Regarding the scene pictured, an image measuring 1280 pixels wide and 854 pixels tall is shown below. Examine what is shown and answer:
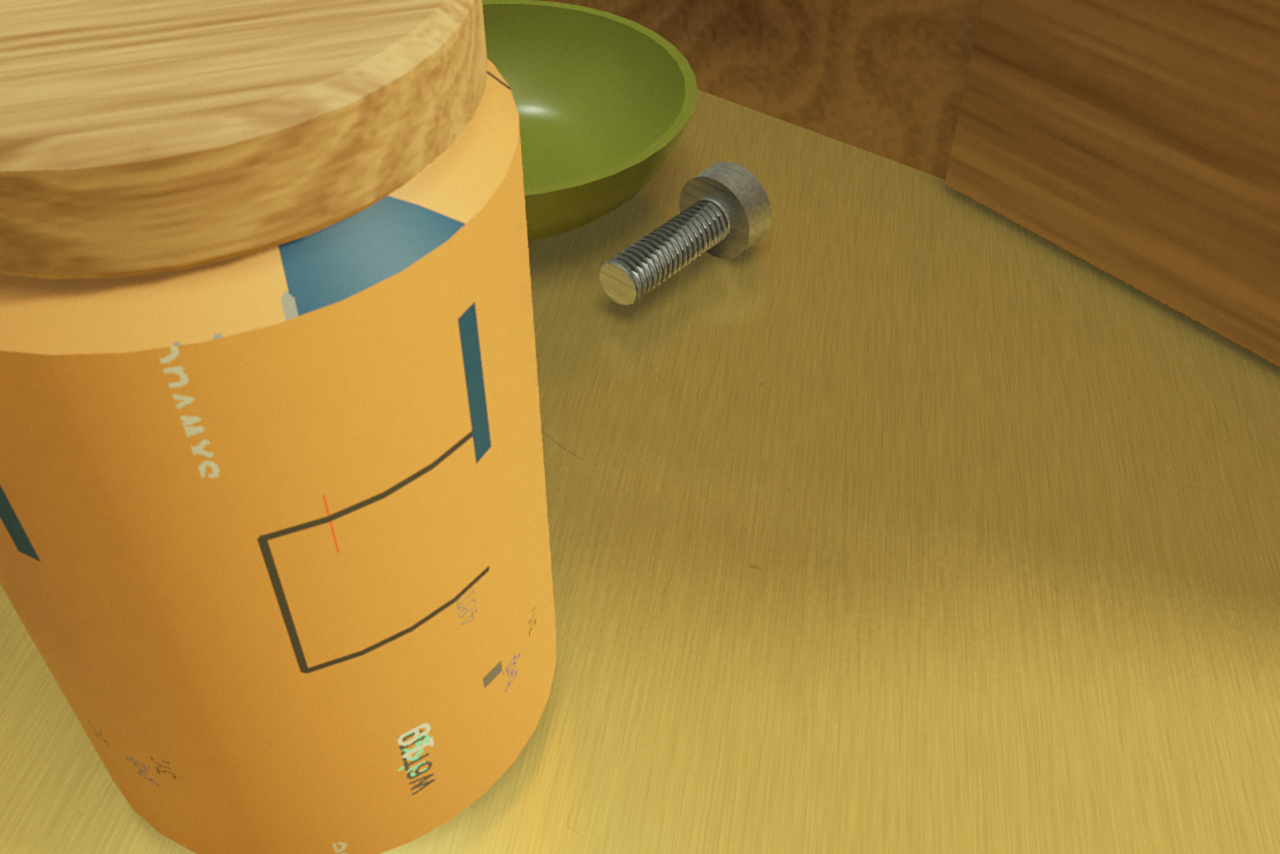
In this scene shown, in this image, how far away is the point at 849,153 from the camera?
35.0 cm

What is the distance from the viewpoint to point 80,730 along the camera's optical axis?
21.0 cm

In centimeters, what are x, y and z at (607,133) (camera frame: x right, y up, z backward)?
(-0.9, 8.4, -34.3)

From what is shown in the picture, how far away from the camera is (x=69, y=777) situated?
0.204 m

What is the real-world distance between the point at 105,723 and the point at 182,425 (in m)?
0.067

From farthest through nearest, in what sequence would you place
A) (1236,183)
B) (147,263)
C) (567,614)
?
(1236,183)
(567,614)
(147,263)

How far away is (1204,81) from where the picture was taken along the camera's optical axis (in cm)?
26.2

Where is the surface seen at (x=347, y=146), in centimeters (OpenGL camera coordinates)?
(-2.8, 2.7, -11.5)

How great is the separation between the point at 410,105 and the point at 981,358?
195 millimetres

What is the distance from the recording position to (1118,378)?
27.9 centimetres

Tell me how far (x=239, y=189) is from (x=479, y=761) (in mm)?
109

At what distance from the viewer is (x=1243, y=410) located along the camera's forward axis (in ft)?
0.890

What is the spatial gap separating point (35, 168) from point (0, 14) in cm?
2.9

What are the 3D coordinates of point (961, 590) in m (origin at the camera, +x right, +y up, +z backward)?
(0.063, -0.032, -0.234)

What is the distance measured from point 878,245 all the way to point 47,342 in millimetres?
239

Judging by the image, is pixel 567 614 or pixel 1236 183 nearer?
pixel 567 614

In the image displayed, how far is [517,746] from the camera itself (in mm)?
199

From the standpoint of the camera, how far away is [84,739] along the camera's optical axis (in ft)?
0.686

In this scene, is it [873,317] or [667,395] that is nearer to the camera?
[667,395]

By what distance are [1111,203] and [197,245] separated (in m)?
0.243

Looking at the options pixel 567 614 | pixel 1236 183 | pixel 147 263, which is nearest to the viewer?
pixel 147 263

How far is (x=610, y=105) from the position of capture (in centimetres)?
34.6
